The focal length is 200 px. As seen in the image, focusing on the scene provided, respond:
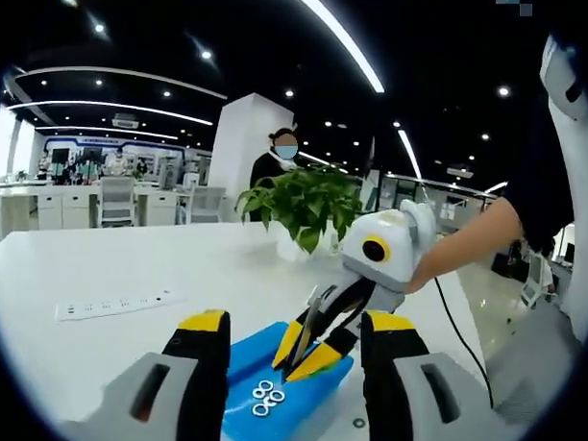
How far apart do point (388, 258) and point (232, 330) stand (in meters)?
0.269

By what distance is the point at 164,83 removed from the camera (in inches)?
105.61

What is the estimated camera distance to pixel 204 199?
2.528 meters

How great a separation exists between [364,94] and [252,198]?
3356 millimetres

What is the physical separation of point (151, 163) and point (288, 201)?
563.0 centimetres

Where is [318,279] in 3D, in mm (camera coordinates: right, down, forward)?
(70, 167, 560)

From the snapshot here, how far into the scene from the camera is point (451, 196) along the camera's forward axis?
4.425 m

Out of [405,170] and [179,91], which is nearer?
[179,91]

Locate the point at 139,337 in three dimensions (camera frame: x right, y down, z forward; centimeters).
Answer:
(-23.1, 17.5, 19.8)

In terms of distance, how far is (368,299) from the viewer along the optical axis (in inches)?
7.04

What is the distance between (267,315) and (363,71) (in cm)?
260.1

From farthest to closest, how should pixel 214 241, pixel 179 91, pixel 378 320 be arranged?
pixel 179 91, pixel 214 241, pixel 378 320

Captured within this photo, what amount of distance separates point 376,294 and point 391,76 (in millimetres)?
3287

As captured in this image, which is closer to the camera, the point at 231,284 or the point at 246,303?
the point at 246,303

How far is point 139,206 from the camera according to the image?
2.007 metres

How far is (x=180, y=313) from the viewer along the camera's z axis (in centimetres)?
29.2

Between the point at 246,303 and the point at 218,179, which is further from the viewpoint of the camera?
the point at 218,179

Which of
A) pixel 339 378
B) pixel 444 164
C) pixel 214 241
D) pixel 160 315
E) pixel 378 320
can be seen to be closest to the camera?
pixel 378 320

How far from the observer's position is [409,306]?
1.391 feet

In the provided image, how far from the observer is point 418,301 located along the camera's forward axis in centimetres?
45.2

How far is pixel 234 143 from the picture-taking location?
3.183 m

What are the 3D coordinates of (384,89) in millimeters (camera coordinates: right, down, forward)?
(1225, -1768, 2126)

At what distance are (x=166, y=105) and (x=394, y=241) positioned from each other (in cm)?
536.5
